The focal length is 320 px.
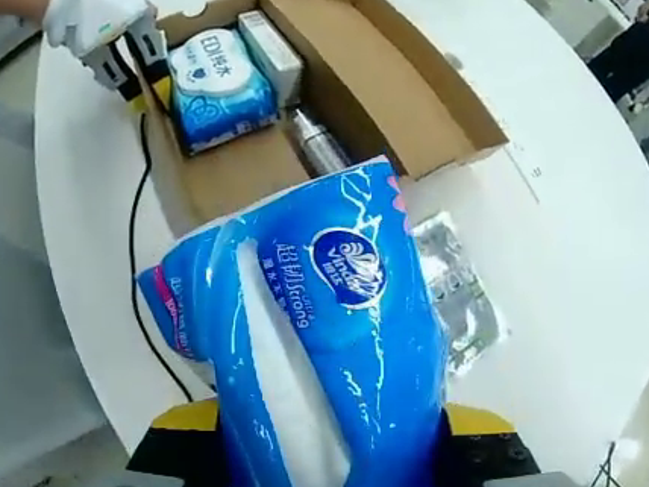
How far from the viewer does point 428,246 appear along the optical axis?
315 millimetres

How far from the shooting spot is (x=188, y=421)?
8.2cm

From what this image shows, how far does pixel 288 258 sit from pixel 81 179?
1.109 feet

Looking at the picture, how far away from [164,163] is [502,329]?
403mm

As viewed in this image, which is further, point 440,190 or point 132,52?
point 440,190

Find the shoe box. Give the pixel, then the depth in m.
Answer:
[390,73], 0.299 m

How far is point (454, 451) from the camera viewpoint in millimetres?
69

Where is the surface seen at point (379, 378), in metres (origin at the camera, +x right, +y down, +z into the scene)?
(0.014, 0.033, 0.072)

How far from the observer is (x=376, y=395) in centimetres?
7.2

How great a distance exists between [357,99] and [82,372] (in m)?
0.36

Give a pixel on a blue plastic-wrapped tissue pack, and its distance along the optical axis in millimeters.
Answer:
[308,363], 74 millimeters

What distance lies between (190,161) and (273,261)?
10.51 inches

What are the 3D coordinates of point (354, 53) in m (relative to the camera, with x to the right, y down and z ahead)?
(0.030, -0.193, 0.283)

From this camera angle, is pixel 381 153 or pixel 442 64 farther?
pixel 442 64

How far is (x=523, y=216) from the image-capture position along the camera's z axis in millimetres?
352

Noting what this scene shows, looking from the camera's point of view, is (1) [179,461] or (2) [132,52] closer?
(1) [179,461]

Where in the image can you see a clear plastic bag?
[458,293]

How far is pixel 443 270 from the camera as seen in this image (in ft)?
1.02

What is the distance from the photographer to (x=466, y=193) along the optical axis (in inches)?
13.49

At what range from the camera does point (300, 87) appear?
30.6cm
